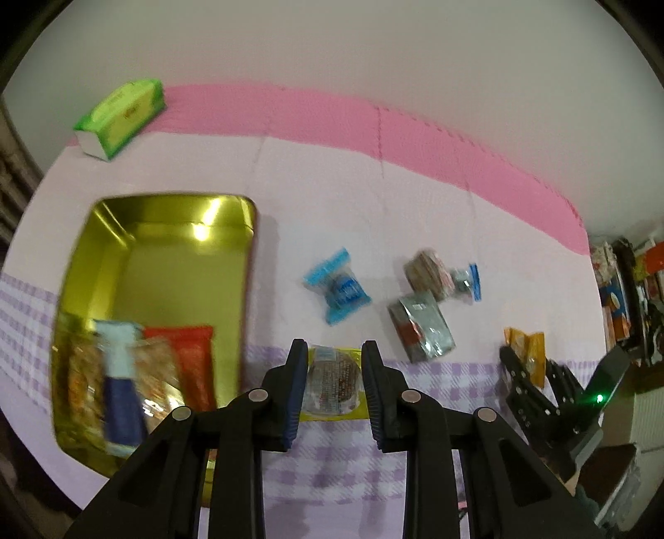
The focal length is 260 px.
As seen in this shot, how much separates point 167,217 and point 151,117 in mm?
233

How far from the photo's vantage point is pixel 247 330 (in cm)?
20.1

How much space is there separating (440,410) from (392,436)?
0.017m

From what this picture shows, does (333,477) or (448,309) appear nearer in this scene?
(333,477)

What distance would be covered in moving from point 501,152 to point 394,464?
554 mm

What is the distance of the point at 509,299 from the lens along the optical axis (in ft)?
0.913

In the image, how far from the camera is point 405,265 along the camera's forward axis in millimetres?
258

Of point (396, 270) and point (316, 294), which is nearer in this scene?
point (316, 294)

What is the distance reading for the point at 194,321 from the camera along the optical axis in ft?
0.632

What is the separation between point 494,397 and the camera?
0.747 feet

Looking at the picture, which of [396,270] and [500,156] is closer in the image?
[396,270]

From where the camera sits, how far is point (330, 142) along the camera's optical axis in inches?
11.88

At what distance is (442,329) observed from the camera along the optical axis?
0.213 meters

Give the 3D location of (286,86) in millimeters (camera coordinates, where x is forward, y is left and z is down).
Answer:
(327, 79, -325)

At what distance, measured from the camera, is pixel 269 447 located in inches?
2.56

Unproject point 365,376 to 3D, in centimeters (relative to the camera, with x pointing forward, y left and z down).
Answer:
(10.2, -1.3, 4.0)

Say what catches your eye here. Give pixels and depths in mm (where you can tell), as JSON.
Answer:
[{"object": "green tissue pack", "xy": [120, 118]}, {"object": "grey pack", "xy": [421, 328], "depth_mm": 210}, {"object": "blue candy", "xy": [338, 290], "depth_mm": 210}, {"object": "small blue-ended pack", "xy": [467, 282], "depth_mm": 247}, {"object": "pink-patterned pack", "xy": [427, 272], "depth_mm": 230}, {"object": "gold tin", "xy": [166, 232], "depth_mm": 212}]

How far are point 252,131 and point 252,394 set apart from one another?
0.324 meters
